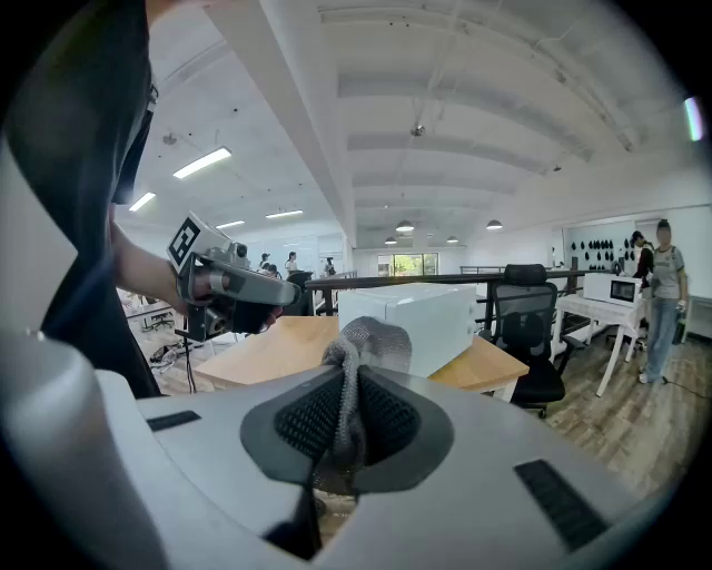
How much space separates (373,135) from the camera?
262.3 cm

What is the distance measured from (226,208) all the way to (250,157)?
2.936m

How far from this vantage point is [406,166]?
3.573m

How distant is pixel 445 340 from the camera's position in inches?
18.94

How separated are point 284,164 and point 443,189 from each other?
446.0cm

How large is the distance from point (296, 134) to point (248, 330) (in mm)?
1474

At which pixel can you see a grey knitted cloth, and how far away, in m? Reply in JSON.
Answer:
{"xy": [367, 338], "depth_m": 0.123}

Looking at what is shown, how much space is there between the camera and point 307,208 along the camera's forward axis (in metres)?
5.294

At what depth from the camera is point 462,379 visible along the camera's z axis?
1.423ft

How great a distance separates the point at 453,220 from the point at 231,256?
7.259 m

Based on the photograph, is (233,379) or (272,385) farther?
(233,379)

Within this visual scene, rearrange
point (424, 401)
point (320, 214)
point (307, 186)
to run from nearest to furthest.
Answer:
point (424, 401)
point (307, 186)
point (320, 214)

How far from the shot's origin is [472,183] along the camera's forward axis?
12.741 ft

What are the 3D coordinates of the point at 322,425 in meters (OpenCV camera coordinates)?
(-0.019, 0.079, 0.075)

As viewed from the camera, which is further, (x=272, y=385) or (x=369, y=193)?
(x=369, y=193)

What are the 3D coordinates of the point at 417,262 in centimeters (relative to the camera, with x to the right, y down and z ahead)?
(237.5, -78.8, 619.3)

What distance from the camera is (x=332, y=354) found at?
0.111m

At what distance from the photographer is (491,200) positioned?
4.608 meters
